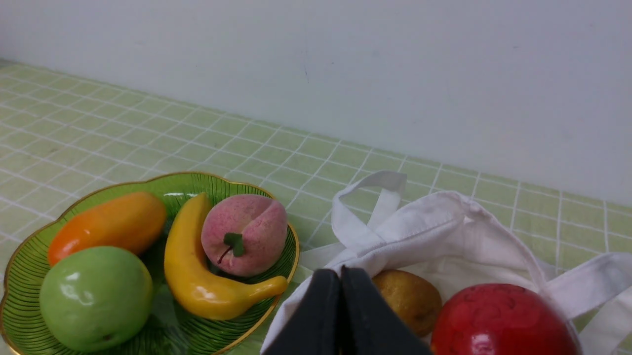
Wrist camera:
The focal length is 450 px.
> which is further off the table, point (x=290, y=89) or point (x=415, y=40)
Point (x=415, y=40).
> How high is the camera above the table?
13.3 inches.
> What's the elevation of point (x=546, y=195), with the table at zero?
0.0 inches.
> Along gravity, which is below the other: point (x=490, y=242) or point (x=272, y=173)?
Point (x=272, y=173).
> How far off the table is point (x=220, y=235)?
2.6 inches.
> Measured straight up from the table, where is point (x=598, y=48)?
7.0 inches.
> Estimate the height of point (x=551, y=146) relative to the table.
2.2 inches.
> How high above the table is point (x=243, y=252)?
2.3 inches.
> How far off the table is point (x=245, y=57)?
3.8 inches.
